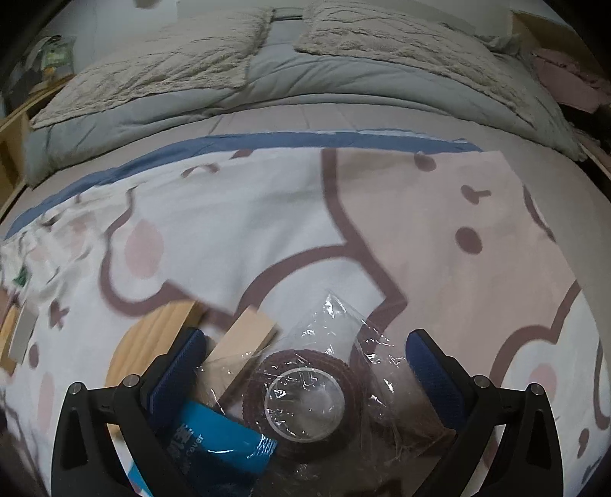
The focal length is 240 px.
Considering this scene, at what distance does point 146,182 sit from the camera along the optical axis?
0.155m

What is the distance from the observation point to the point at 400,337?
10.8 centimetres

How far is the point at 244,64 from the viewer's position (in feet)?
1.097

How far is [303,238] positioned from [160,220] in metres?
0.101

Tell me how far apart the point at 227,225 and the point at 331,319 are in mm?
85

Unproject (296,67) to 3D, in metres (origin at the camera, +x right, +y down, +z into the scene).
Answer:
(-0.021, -0.387, 0.347)

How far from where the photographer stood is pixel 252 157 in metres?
0.159

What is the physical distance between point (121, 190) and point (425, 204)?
25.9cm

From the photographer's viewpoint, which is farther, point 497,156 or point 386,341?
point 497,156

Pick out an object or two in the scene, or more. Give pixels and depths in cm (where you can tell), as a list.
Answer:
- blue packet (225, 440): 6.6 cm
- crinkled clear plastic bag (344, 325)
- blanket (267, 229): 14.4 cm
- rounded wooden board (153, 340): 9.2 cm

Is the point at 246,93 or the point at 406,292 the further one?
the point at 246,93

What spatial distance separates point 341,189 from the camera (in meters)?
0.163

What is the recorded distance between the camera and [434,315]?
0.113 metres

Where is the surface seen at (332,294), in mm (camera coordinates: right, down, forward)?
(13, 16, 123)

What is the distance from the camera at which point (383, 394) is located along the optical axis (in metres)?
0.092

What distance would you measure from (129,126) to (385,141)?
50.2cm

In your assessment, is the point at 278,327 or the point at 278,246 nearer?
the point at 278,327

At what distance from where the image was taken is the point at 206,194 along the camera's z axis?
0.146 metres
